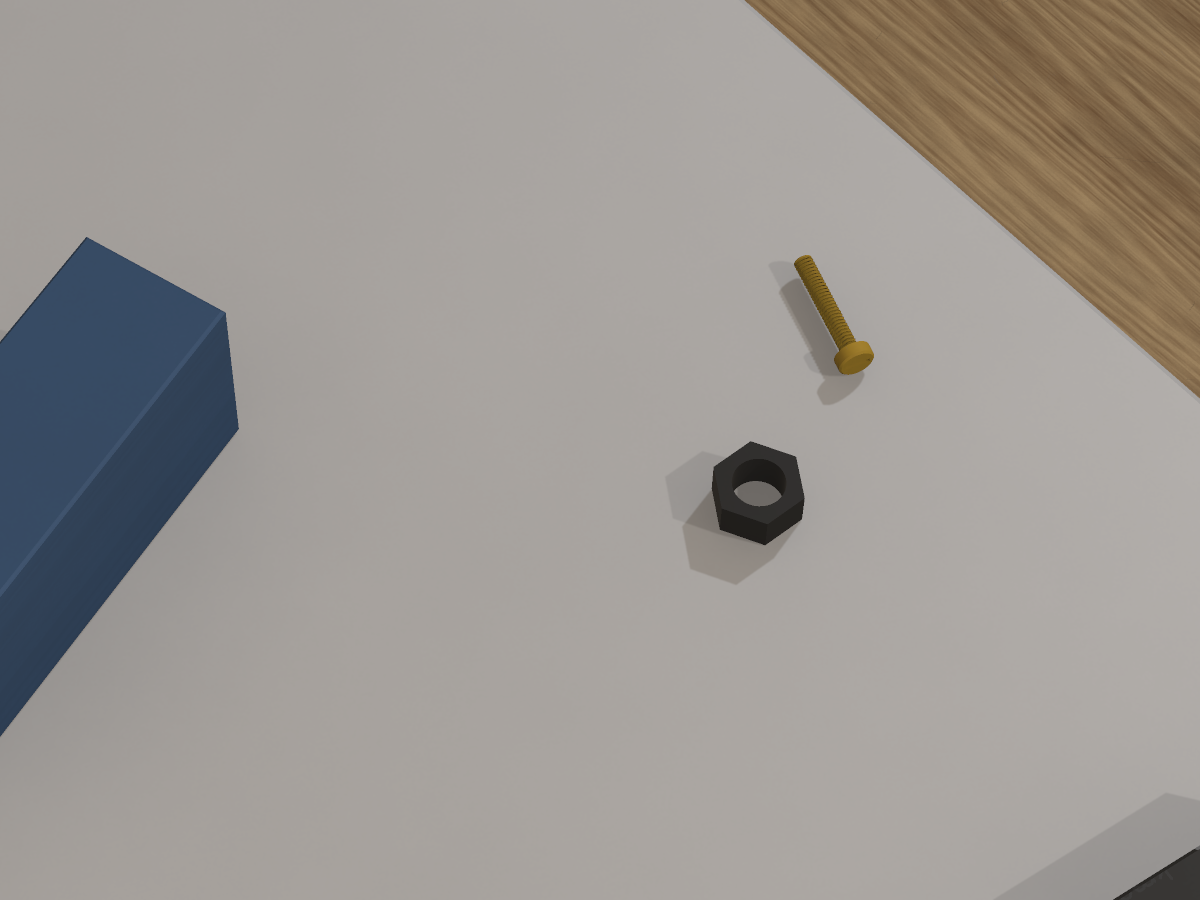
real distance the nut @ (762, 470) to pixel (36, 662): 0.143 m
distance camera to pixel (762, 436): 0.770 m
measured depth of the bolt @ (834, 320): 0.777 m
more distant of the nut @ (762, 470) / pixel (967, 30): pixel (967, 30)
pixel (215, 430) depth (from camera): 0.756 m
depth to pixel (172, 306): 0.731 m
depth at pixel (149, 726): 0.735 m
